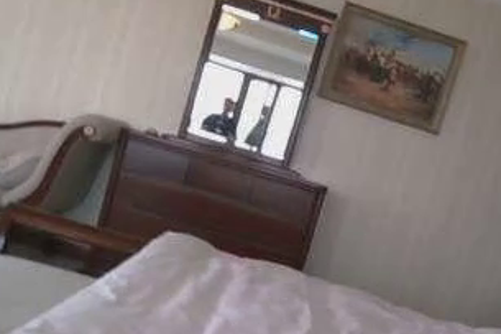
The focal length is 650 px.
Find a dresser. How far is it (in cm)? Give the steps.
Pixel: (253, 209)
Edge pixels: (110, 178), (313, 226)
Apparent size = sqrt((313 - 110)^2 + (226 - 178)^2) = 209 px
Physical size ≈ 112.8 cm
Depth = focal length * physical size / apparent size = 650 * 112.8 / 209 = 350.8 cm
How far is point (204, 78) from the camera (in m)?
3.89
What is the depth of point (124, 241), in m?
2.09
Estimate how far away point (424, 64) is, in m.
4.05
